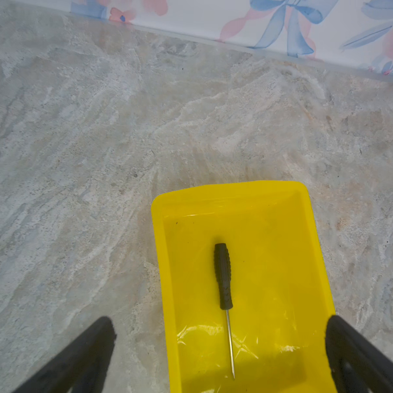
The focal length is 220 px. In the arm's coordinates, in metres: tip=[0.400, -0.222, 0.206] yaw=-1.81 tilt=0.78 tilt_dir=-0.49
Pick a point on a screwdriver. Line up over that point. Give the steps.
Screwdriver: at (223, 275)
Spot straight below the gripper: (181, 290)
Error right in the picture ≈ 0.048 m
Error up in the picture ≈ 0.016 m
Picture right, in the arm's axes = (cos(yaw), sin(yaw)) = (cos(-1.81), sin(-1.81)) = (-0.237, -0.972)
Picture up, in the arm's axes = (-sin(yaw), cos(yaw)) = (0.972, -0.237)
Move = error right × picture right + error up × picture up = 0.048 × (-0.237, -0.972) + 0.016 × (0.972, -0.237) = (0.004, -0.050) m
New position = tip + move = (0.400, -0.222) + (0.004, -0.050) = (0.404, -0.272) m
Length of the move = √(0.004² + (-0.050)²) = 0.050 m
Lined up to begin with (within 0.02 m)? 0.050 ≥ 0.02, so no
